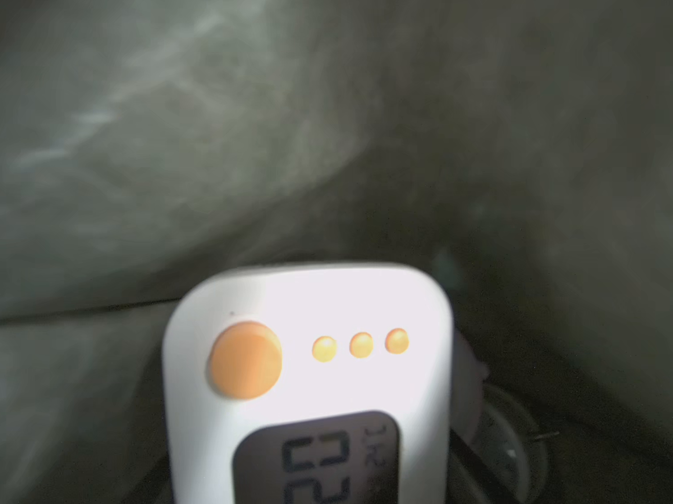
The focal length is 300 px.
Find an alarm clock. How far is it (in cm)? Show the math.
Location: (309, 354)
Edges: (163, 385), (450, 385)
Size in pixels = 450 - 163 = 287 px
Actual size ≈ 6.3 cm
Depth = focal length · actual size / size in pixels = 300 · 6.3 / 287 = 6.6 cm
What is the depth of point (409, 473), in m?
0.068
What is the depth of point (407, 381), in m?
0.068
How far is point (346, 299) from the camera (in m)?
0.066
